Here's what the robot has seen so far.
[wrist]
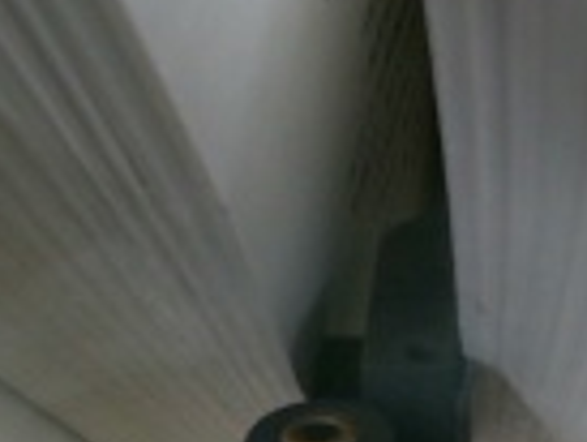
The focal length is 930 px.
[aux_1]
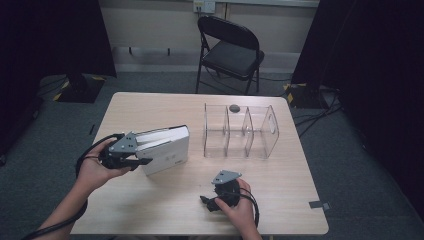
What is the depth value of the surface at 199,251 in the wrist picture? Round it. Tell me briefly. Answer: 0.07 m.
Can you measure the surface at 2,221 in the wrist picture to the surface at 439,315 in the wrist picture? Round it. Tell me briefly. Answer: It comes to 0.04 m.
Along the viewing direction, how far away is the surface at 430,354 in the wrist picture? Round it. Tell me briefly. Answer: Depth: 0.08 m.
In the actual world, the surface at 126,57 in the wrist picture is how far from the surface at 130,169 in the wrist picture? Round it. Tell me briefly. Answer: Approximately 0.01 m.
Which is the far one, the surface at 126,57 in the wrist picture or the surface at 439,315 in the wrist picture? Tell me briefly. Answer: The surface at 439,315 in the wrist picture is further.
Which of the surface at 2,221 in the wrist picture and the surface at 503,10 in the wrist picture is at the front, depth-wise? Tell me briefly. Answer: The surface at 503,10 in the wrist picture is nearer.
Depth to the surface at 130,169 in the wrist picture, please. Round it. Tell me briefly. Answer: 0.06 m from the camera.
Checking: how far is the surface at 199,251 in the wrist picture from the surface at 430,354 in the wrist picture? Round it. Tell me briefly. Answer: The distance is about 0.02 m.
